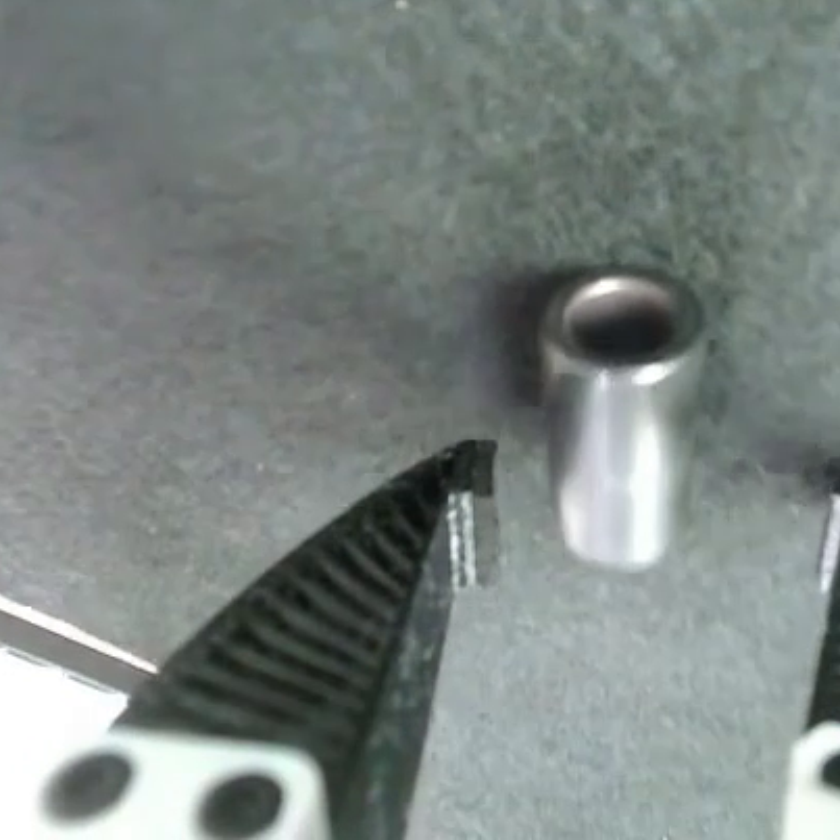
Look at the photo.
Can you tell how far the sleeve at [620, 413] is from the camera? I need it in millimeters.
Roughly 114 millimeters.
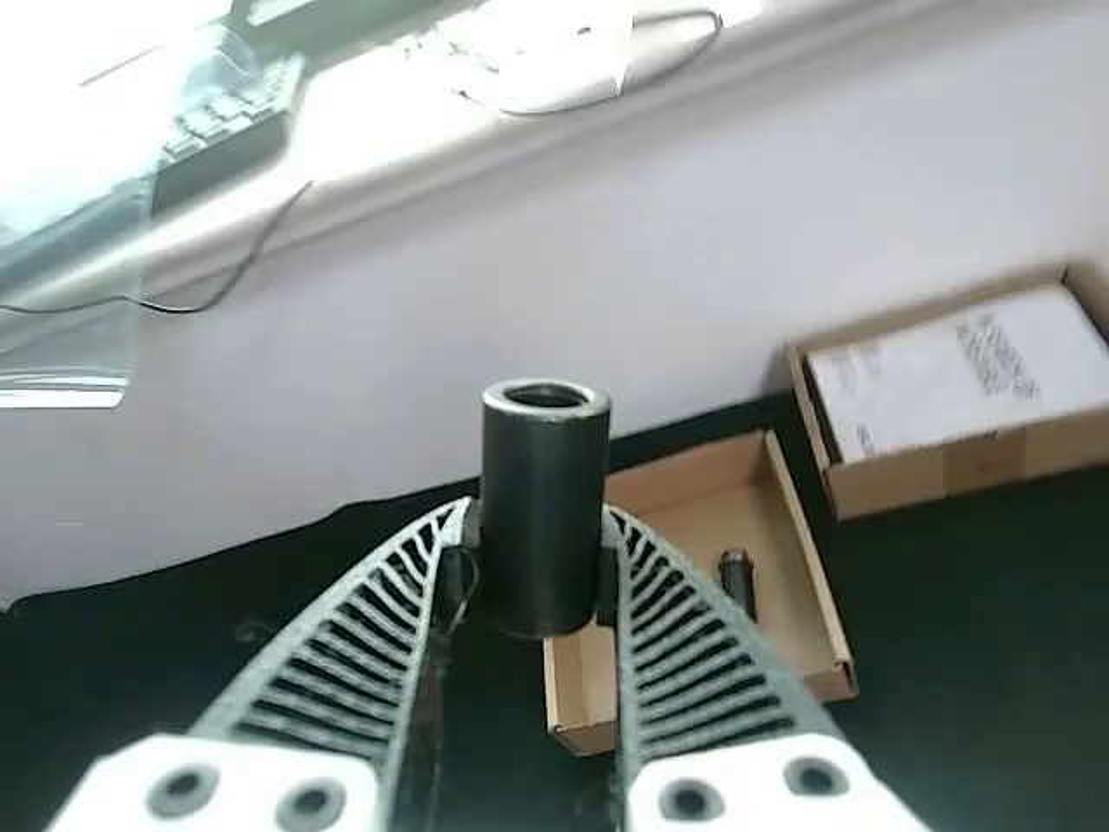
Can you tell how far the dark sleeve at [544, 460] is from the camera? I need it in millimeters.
Roughly 119 millimeters.
